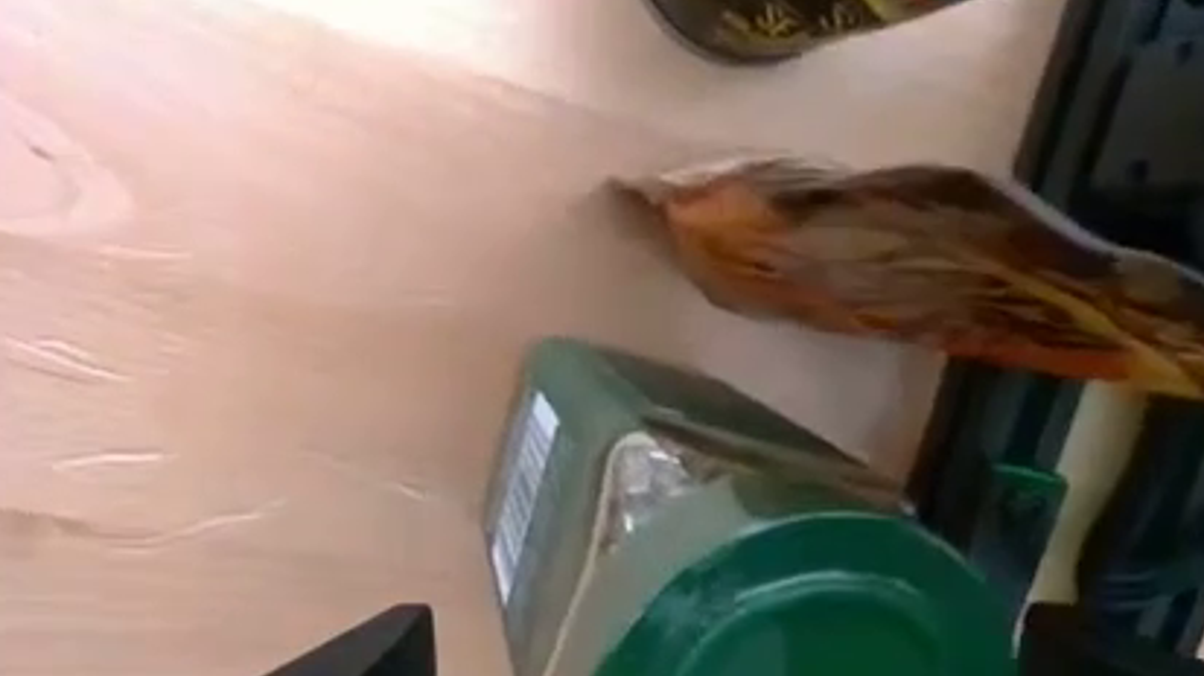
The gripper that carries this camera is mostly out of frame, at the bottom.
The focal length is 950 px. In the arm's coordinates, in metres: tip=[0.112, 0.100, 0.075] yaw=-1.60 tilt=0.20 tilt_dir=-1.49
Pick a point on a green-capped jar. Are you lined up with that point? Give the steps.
Green-capped jar: at (747, 659)
Where the gripper would land: (749, 643)
Offset right in the image ≈ -0.006 m
Offset up in the image ≈ 0.010 m
Image right, in the arm's axes = (cos(yaw), sin(yaw)) = (cos(-1.60), sin(-1.60)) = (-0.029, -1.000)
Image up, in the arm's axes = (-sin(yaw), cos(yaw)) = (1.000, -0.029)
Move = offset right * image right + offset up * image up = -0.006 * (-0.029, -1.000) + 0.010 * (1.000, -0.029) = (0.010, 0.006) m
Goal = tip + move = (0.112, 0.100) + (0.010, 0.006) = (0.122, 0.106) m
Length of the move = sqrt(0.010^2 + 0.006^2) = 0.012 m
Lined up (within 0.02 m)? 0.012 < 0.02, so yes
